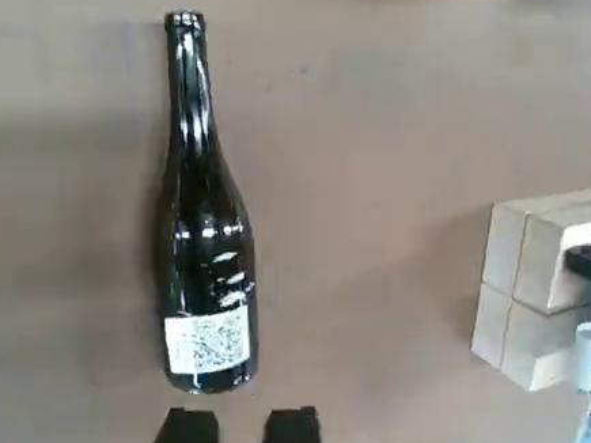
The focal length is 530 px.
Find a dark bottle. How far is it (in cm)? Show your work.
Position in the image: (204, 264)
Endpoints: (194, 12), (209, 393)
Size in the image = sqrt((209 - 194)^2 + (393 - 12)^2) = 381 px
Real size ≈ 29.2 cm
Distance = focal length * real size / size in the image = 530 * 29.2 / 381 = 40.6 cm
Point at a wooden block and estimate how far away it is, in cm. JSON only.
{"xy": [580, 298], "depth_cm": 56.5}
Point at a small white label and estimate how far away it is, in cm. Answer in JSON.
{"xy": [207, 344], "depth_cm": 41.7}
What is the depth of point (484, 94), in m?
0.542
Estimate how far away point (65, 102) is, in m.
0.393
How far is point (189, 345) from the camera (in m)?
0.415
